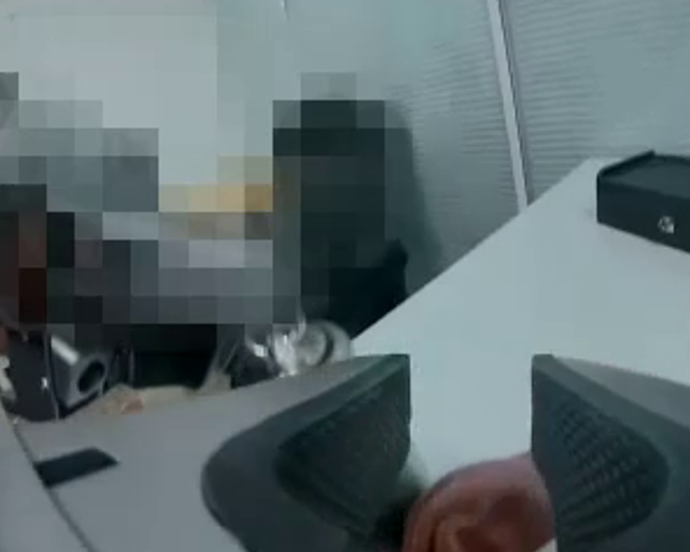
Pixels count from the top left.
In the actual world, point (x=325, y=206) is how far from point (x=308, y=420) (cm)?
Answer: 123.6
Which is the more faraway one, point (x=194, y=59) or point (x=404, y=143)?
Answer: point (x=194, y=59)
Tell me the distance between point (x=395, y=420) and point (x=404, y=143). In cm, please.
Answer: 121.7
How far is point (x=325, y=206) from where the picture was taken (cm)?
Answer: 128.9
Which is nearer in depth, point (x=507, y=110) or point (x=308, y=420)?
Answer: point (x=308, y=420)
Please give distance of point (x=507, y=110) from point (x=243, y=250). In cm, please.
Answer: 92.1
